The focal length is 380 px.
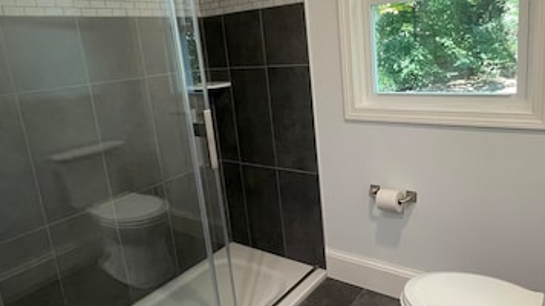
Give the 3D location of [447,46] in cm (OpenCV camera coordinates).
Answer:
(79, -48, 158)

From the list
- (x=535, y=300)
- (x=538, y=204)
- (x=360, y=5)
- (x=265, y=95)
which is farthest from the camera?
(x=265, y=95)

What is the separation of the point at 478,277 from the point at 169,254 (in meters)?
1.46

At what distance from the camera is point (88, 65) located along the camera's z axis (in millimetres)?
1747

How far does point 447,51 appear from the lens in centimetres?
158

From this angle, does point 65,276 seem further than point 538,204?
Yes

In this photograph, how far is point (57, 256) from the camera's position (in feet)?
6.01

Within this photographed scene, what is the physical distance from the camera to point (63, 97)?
5.61ft

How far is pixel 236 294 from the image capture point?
223 centimetres

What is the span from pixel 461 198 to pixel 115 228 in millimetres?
1625

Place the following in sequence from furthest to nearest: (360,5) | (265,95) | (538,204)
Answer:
(265,95), (360,5), (538,204)

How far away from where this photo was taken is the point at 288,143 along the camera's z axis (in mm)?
2190

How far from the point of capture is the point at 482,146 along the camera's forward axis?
1.51 meters

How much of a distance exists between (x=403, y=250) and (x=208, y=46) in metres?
1.64

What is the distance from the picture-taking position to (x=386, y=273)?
1975 millimetres

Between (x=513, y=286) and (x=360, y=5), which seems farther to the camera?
(x=360, y=5)

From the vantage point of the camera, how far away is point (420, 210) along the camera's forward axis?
1.78 m

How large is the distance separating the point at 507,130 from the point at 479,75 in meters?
0.27

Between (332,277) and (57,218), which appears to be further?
(332,277)

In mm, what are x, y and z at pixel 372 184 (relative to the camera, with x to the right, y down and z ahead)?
(522, 157, 1905)

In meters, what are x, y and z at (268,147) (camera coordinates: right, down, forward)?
(-0.01, -0.04, 2.29)

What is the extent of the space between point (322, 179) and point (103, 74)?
119 centimetres

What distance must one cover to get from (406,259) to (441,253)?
0.19 meters
